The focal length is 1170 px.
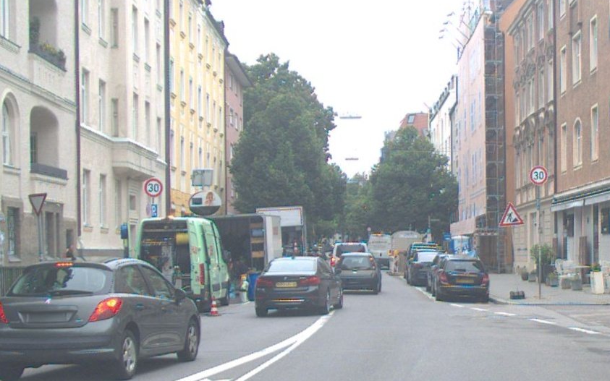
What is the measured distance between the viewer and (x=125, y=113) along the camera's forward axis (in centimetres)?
4974

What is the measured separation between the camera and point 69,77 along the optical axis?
42691 millimetres

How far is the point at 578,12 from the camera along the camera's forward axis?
4817 centimetres

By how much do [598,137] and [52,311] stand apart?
34.6m

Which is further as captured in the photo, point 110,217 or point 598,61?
point 110,217

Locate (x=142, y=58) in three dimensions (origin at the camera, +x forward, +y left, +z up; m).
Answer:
(53.06, 7.04, 5.47)

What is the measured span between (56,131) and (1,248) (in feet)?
26.5

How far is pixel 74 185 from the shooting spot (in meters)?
42.9

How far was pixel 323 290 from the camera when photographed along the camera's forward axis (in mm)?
29506

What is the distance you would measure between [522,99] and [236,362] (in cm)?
5106

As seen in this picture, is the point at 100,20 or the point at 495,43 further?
the point at 495,43

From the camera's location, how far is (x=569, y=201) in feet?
165

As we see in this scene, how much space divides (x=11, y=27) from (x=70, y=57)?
6182 mm

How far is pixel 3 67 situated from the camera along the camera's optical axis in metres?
35.1

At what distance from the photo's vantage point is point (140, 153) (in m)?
52.2

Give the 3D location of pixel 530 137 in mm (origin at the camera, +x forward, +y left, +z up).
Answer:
(62600, -12132, 2778)

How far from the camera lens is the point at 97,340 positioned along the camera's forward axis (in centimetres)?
1420

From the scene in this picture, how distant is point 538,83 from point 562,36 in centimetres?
702

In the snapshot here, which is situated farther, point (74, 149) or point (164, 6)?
point (164, 6)

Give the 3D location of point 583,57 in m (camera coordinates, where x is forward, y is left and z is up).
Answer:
(47.59, -11.46, 5.28)

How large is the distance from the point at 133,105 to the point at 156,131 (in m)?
5.32

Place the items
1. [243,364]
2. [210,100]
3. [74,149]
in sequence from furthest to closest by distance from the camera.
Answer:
[210,100], [74,149], [243,364]

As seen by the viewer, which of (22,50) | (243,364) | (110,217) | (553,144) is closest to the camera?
(243,364)
